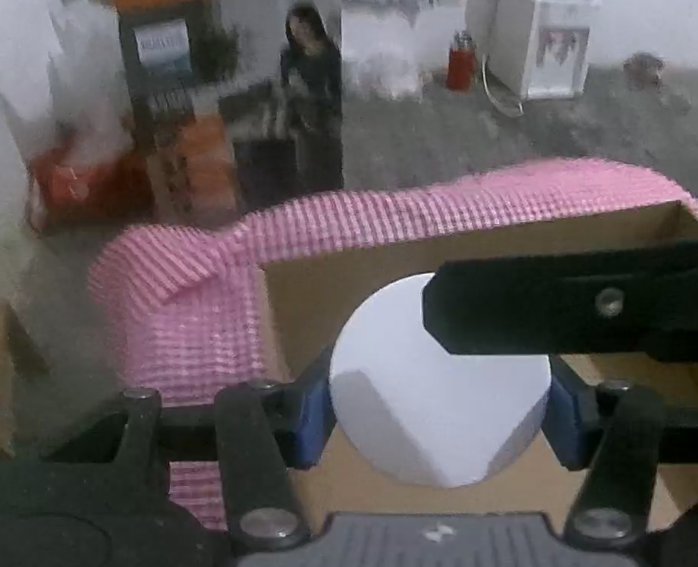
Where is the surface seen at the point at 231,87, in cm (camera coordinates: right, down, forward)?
(-23.8, -37.4, 104.7)

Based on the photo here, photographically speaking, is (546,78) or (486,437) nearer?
(486,437)

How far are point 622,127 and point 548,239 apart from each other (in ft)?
4.89

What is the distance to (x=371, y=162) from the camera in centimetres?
143.7

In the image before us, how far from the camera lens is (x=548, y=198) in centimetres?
50.1

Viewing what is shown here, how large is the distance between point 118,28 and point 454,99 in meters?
1.11

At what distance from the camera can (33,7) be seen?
3.991 feet

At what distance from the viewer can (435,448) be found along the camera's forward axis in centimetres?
11.1

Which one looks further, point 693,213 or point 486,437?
point 693,213

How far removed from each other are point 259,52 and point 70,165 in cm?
53.7

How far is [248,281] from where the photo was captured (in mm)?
450

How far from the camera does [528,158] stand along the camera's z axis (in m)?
1.46

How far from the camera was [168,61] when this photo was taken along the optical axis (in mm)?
969

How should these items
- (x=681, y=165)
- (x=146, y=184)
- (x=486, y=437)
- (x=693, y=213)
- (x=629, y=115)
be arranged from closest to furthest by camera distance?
1. (x=486, y=437)
2. (x=693, y=213)
3. (x=146, y=184)
4. (x=681, y=165)
5. (x=629, y=115)

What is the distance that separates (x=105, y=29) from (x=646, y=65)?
6.073 ft

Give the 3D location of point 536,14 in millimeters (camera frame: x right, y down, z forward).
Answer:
(539, -789, 1467)

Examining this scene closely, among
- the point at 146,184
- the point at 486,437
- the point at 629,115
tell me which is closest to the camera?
the point at 486,437

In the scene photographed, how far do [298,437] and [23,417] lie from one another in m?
1.00

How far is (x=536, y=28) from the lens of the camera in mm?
1503

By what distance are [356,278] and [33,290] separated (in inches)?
40.38

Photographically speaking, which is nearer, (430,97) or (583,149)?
(583,149)

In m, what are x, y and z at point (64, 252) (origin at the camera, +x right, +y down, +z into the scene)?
(-0.651, -0.054, 1.177)

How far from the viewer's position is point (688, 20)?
173.8 centimetres
